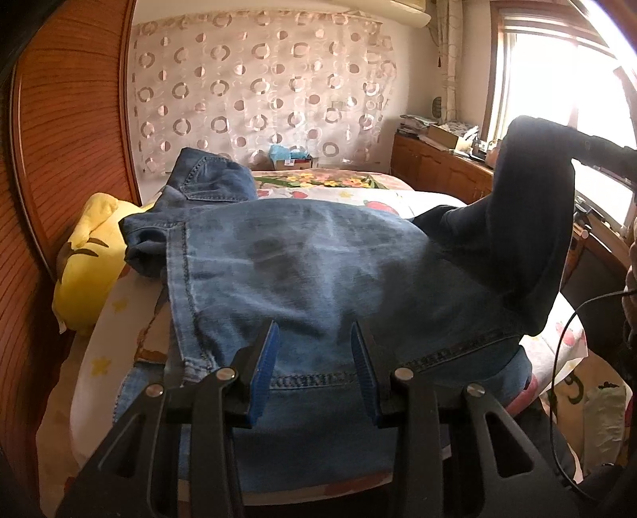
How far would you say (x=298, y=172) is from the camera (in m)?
1.418

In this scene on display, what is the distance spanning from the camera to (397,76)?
5.511 ft

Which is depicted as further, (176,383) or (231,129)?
(231,129)

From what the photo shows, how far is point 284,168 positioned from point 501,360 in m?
1.904

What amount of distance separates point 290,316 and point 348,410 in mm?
79

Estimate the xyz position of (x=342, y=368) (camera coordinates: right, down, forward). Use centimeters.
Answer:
(1.8, 6.9, 15.3)

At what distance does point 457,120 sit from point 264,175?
177.3cm

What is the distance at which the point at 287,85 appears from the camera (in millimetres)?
1587

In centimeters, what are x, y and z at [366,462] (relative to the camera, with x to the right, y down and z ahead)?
(3.0, 11.7, 10.9)

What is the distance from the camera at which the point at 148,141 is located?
4.884ft

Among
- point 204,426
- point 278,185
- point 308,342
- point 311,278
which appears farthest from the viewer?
point 278,185

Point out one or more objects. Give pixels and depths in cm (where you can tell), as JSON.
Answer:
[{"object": "yellow plush", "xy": [90, 255]}, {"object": "wooden wardrobe", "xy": [72, 120]}, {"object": "bed", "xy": [430, 197], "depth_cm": 52.1}, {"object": "jeans", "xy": [311, 263], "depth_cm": 20.8}, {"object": "bright window", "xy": [557, 88]}]

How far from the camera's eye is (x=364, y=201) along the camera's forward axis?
45.6cm

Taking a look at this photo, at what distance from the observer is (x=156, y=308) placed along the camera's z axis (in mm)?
204

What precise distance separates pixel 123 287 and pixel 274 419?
9.53 inches

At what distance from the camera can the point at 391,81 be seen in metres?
1.698

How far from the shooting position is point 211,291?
172 mm

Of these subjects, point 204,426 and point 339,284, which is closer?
point 204,426
